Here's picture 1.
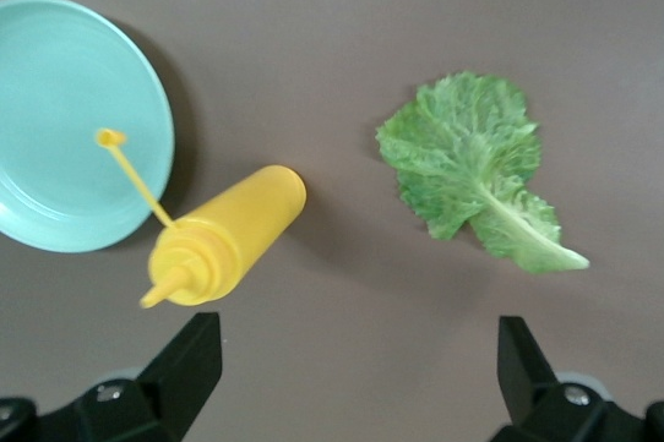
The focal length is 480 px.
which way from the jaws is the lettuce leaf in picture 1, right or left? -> right
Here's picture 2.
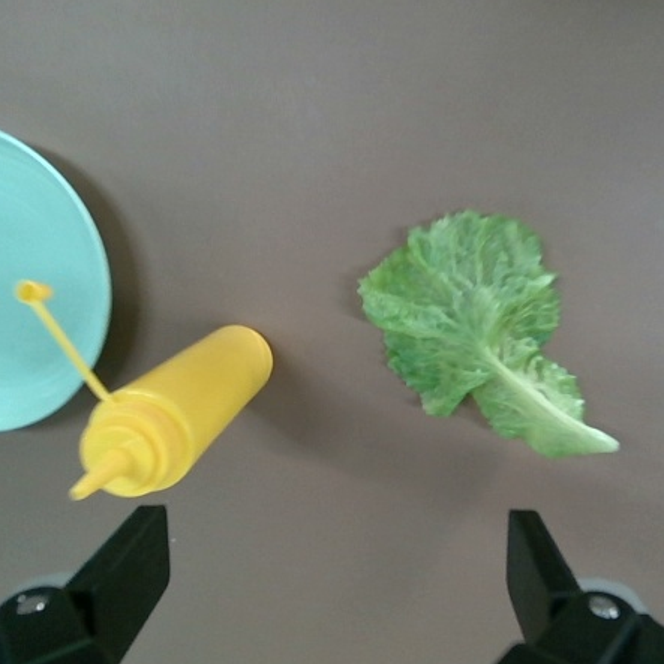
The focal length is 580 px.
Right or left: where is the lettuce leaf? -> right
